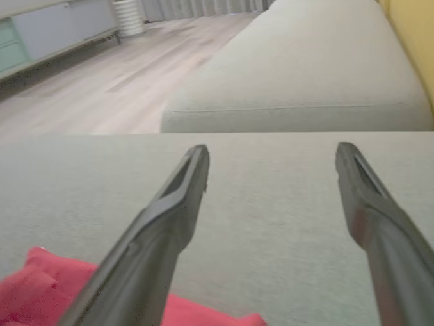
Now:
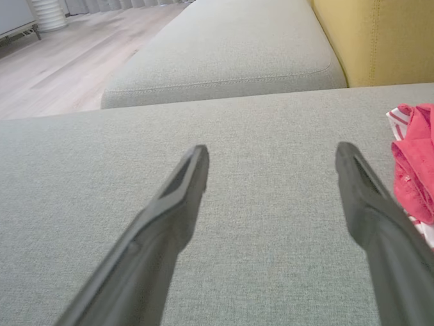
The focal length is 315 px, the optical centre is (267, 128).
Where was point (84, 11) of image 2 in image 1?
[161, 18]
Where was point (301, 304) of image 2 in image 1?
out of view
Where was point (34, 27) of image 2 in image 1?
[116, 33]
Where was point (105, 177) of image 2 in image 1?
hidden
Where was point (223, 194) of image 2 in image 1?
[281, 293]
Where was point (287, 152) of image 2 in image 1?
hidden
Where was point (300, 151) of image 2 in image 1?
hidden
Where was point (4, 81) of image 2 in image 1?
[85, 83]
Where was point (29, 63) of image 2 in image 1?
[107, 66]
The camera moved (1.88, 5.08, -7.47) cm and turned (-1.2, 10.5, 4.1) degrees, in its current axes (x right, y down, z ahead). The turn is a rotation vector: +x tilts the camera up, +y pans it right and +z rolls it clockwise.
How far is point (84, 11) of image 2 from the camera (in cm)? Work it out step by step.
Match in image 1: (161, 18)
Lens distortion: small
Corrected for the turn = (161, 18) rotated by (1.2, -10.5, -4.1) degrees = (82, 11)
Parallax in x = 82 - 84 = -2 px, too small to triangulate
Depth by eye: about 380.6 cm
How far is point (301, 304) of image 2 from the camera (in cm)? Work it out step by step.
Match in image 1: out of view, so can't triangulate
Depth by eye: about 21.3 cm
